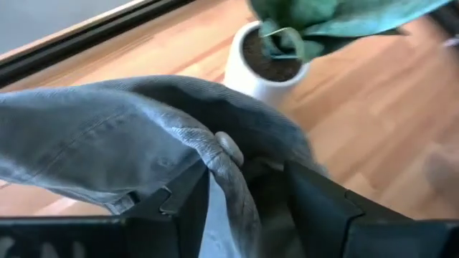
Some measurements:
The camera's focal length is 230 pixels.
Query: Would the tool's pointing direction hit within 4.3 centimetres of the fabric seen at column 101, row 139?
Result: No
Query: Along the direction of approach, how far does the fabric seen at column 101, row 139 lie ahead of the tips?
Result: 1.6 centimetres ahead.
